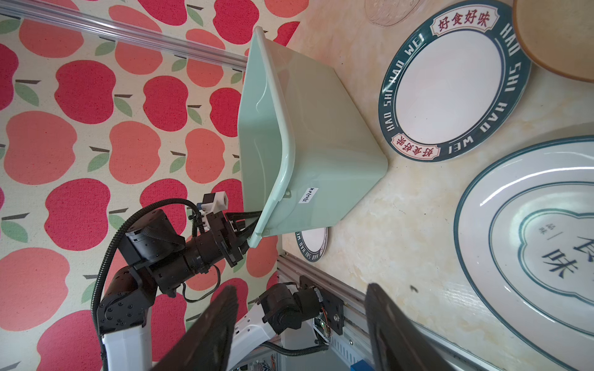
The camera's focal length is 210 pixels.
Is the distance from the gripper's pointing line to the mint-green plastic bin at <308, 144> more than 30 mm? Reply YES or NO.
NO
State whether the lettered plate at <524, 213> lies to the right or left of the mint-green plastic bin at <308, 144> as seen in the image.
right
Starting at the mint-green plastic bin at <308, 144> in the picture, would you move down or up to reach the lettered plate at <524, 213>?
down
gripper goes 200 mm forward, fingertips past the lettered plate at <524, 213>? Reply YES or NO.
YES
